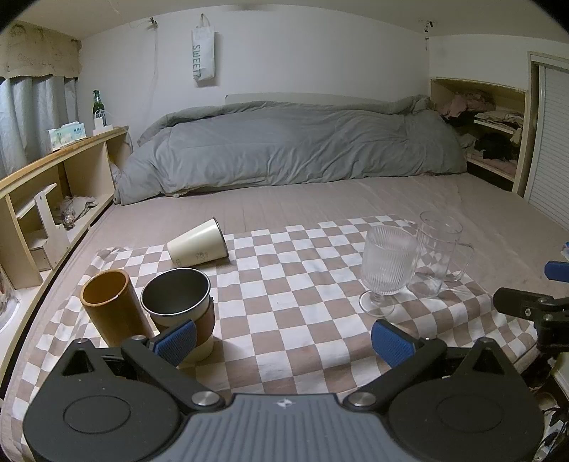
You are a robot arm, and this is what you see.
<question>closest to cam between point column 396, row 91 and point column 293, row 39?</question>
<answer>Point column 293, row 39.</answer>
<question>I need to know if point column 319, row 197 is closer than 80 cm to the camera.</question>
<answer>No.</answer>
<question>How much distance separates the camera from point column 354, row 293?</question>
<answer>42.3 cm.</answer>
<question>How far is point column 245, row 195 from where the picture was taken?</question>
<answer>103.9 cm.</answer>
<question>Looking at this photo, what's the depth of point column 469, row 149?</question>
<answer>131.9 cm.</answer>
